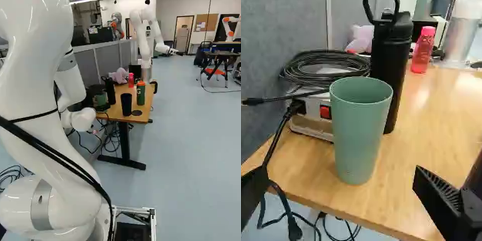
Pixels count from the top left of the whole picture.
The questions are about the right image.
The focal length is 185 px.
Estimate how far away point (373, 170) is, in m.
0.333
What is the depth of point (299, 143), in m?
0.415
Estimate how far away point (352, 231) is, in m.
0.937
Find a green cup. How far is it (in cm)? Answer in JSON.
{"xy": [358, 136], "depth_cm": 25.5}
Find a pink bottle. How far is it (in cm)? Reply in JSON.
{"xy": [423, 51], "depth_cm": 74.0}
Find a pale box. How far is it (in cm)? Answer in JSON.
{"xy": [314, 125], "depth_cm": 40.9}
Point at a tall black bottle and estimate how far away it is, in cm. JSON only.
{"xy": [390, 74], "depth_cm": 35.9}
